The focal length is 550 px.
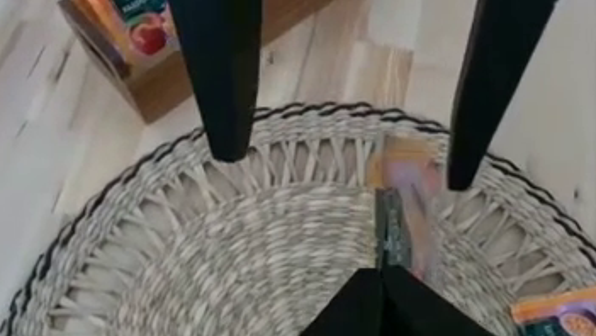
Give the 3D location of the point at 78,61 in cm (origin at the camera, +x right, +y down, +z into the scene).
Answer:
(-16.2, -7.8, 42.3)

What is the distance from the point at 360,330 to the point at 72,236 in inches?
12.44

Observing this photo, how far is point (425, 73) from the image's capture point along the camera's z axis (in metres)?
0.398

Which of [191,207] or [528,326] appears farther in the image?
[191,207]

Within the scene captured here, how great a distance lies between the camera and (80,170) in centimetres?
38.0

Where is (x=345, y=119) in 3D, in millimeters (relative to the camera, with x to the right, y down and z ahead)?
(33, -33, 378)

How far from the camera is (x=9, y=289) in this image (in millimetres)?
344

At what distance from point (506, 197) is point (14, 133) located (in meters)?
0.337

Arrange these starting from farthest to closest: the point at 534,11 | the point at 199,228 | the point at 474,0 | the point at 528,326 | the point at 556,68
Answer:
the point at 474,0 → the point at 556,68 → the point at 199,228 → the point at 528,326 → the point at 534,11

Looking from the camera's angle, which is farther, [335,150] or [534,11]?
[335,150]

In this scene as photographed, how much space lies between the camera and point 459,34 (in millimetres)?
412

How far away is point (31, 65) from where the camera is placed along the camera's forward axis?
0.424 m

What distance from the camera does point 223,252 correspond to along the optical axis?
339 millimetres

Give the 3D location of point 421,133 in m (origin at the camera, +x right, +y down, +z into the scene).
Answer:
(0.084, -0.023, 0.371)

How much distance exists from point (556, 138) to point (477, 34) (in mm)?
308

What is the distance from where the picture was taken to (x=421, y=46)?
410 mm

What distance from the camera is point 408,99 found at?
38.9 centimetres

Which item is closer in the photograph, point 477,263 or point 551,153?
point 477,263

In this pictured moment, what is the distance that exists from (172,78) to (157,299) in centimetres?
14.9

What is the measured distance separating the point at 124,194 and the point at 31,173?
7.1 cm

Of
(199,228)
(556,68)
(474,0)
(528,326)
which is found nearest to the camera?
(528,326)

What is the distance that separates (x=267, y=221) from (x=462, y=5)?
0.230 metres

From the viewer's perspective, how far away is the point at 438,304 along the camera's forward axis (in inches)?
3.36
